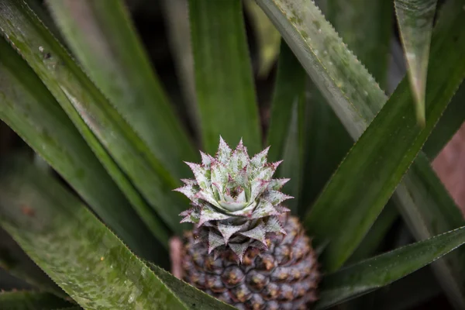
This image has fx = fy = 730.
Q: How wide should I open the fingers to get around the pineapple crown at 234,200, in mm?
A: 82 mm
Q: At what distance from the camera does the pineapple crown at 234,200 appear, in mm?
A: 519 mm
